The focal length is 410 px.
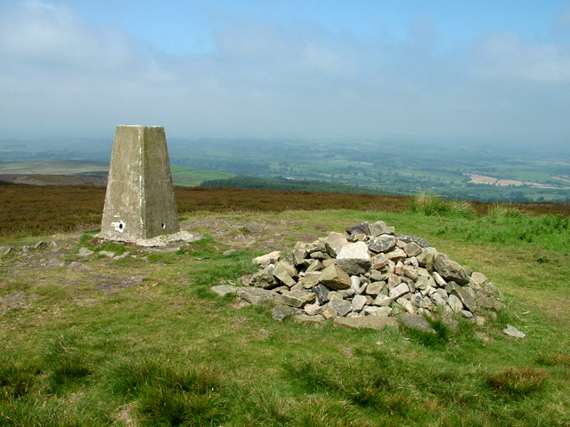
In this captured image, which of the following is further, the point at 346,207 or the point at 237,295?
the point at 346,207

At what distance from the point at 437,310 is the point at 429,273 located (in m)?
1.28

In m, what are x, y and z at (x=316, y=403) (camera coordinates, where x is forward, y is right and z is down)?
(4.02, 0.31, 1.88)

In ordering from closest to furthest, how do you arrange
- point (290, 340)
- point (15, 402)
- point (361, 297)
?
point (15, 402)
point (290, 340)
point (361, 297)

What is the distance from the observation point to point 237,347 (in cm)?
545

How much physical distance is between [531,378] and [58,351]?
569cm

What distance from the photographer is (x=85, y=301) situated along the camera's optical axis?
23.4 feet

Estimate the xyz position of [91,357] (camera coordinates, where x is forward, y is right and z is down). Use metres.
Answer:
(4.95, -2.36, 1.75)

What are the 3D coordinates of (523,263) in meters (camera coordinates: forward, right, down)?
(11.98, 7.03, 1.48)

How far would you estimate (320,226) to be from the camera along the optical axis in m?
15.5

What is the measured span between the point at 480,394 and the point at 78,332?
209 inches

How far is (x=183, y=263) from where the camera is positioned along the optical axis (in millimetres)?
10398

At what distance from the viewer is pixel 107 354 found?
508cm

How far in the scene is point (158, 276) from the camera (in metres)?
8.70

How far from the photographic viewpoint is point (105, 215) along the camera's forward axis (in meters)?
12.1

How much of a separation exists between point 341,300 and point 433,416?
9.95 feet

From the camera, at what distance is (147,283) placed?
823 centimetres

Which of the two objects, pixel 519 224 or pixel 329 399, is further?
pixel 519 224

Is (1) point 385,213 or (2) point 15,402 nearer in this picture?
(2) point 15,402

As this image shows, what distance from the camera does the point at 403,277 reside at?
7.60 m

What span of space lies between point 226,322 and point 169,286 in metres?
2.19

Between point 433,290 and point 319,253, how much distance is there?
2.29 m

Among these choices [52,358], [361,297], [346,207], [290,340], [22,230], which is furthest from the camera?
[346,207]
